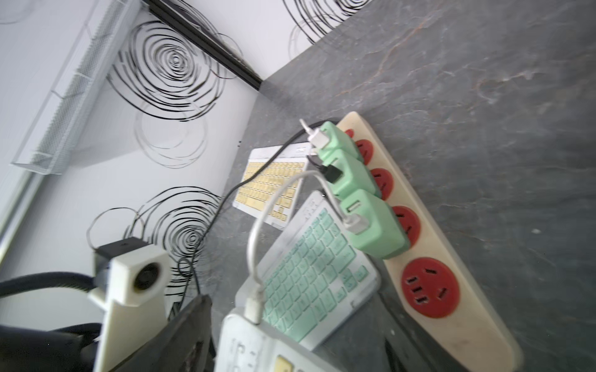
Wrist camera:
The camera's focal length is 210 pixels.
The TCP must translate sideways to align with the power strip near 444,300, by 3.9 inches right.
The gripper's remaining advance to be level with the green charger near 383,242 is 2.0 inches.
Right now, the green-keyed keyboard near 321,278 is 6.6 inches from the gripper tips.
With the gripper as reference, the green charger near 383,242 sits to the right.
The axial distance from the jaws to the power strip near 444,300 is 1.2 inches.
